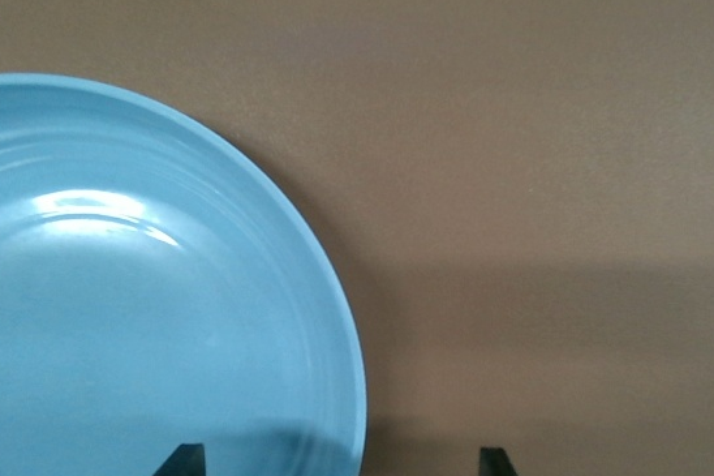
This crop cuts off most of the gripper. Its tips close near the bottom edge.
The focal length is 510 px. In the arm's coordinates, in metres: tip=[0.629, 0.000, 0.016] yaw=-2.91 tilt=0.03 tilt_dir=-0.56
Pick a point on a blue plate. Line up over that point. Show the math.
Blue plate: at (151, 303)
Spot straight below the gripper: (346, 461)
Error right in the picture ≈ -0.068 m
Error up in the picture ≈ 0.051 m
Picture right, in the arm's axes = (cos(yaw), sin(yaw)) = (cos(-2.91), sin(-2.91)) = (-0.973, -0.230)
Picture up, in the arm's axes = (-sin(yaw), cos(yaw)) = (0.230, -0.973)
Move = error right × picture right + error up × picture up = -0.068 × (-0.973, -0.230) + 0.051 × (0.230, -0.973) = (0.078, -0.034) m
Target = tip + move = (0.629, 0.000) + (0.078, -0.034) = (0.707, -0.034) m
Distance to move = √(0.078² + (-0.034)²) = 0.085 m
Lined up to begin with (within 0.02 m)? 0.085 ≥ 0.02, so no
